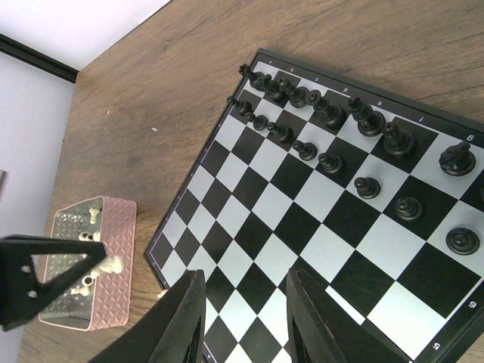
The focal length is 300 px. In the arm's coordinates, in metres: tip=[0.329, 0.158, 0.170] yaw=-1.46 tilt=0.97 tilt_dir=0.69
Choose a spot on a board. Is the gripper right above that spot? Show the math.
Board: at (255, 212)
Going straight down, the gripper lands at: (374, 284)
Offset right in the picture ≈ -0.096 m
Offset up in the picture ≈ 0.062 m
Picture right, in the arm's axes = (cos(yaw), sin(yaw)) = (cos(-1.46), sin(-1.46)) = (0.111, -0.994)
Picture up, in the arm's axes = (-sin(yaw), cos(yaw)) = (0.994, 0.111)
Move = offset right × picture right + offset up × picture up = -0.096 × (0.111, -0.994) + 0.062 × (0.994, 0.111) = (0.051, 0.102) m
Goal = tip + move = (0.329, 0.158) + (0.051, 0.102) = (0.380, 0.260) m
Distance to move = √(0.051² + 0.102²) = 0.114 m
Lined up (within 0.02 m)? 0.114 ≥ 0.02, so no
